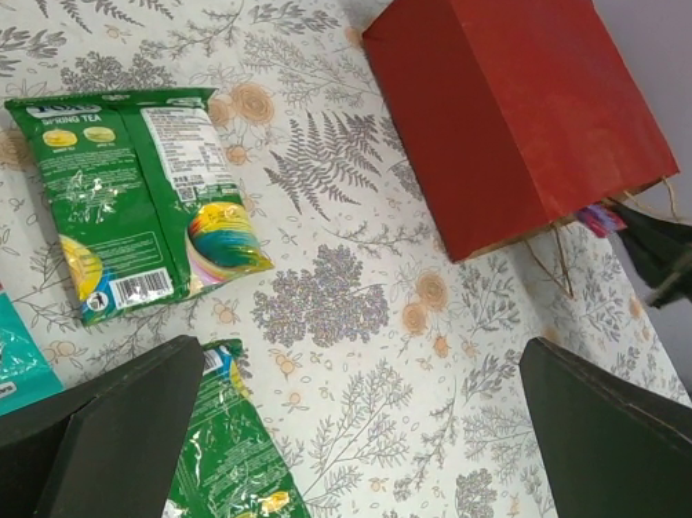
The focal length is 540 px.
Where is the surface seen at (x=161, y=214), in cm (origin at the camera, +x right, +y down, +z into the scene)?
(-12.1, -2.9, 36.2)

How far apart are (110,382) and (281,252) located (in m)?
0.33

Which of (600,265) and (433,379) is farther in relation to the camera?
(600,265)

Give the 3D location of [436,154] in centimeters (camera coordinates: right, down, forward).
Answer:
(9.1, -10.4, 53.5)

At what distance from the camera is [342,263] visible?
46.8cm

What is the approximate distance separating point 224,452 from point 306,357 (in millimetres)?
113

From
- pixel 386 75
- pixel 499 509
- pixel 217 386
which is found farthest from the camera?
pixel 386 75

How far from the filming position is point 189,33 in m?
0.46

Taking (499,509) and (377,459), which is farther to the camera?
(499,509)

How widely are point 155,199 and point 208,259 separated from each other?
0.05 m

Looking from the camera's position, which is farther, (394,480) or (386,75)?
(386,75)

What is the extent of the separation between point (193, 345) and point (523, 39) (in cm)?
51.4

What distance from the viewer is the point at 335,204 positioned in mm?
486

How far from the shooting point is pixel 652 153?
2.066 ft

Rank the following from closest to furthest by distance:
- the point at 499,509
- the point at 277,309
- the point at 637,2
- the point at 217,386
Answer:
1. the point at 217,386
2. the point at 277,309
3. the point at 499,509
4. the point at 637,2

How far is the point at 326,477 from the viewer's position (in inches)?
15.42

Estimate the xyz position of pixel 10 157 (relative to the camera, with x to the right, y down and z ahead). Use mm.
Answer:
(-211, -64, 348)

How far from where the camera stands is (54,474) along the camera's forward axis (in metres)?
0.08

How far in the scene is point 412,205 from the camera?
1.783 ft

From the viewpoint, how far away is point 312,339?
426 millimetres

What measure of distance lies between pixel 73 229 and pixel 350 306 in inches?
8.62

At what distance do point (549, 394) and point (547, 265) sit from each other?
55.8 cm

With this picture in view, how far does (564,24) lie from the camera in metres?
0.61
